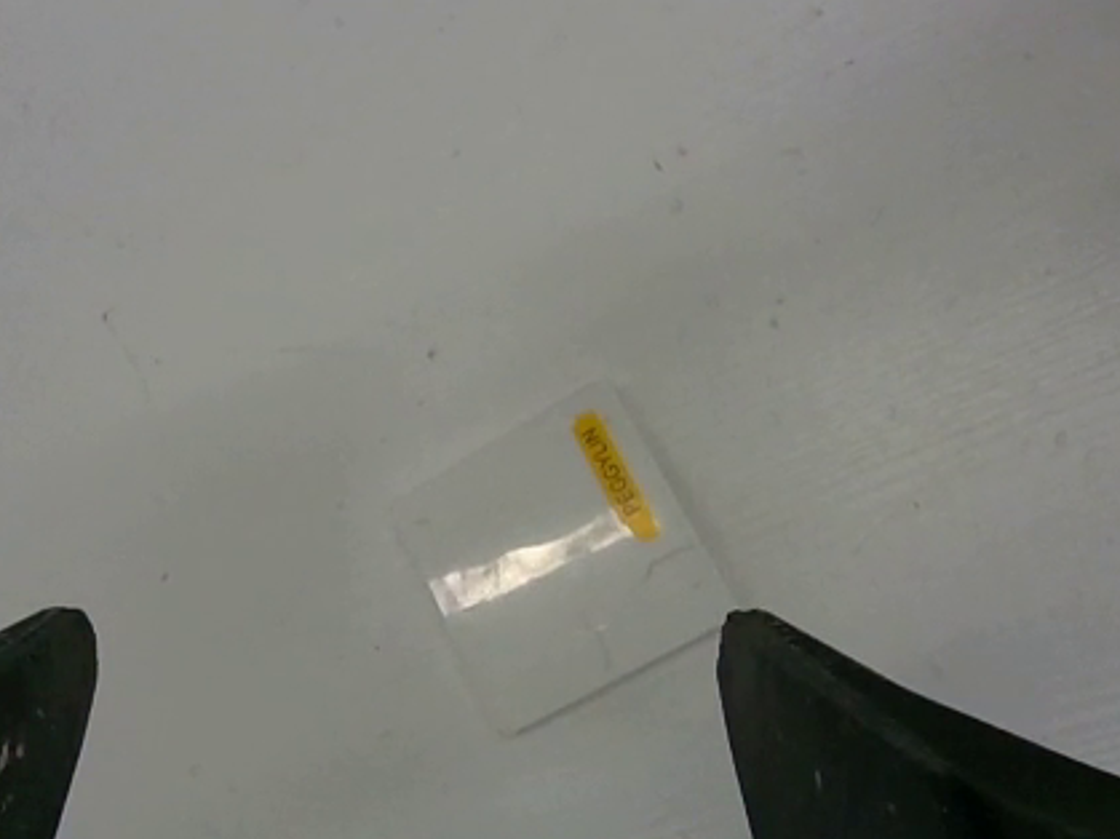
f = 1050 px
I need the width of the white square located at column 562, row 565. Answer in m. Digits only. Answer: 0.076
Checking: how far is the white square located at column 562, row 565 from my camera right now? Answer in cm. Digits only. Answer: 30.1
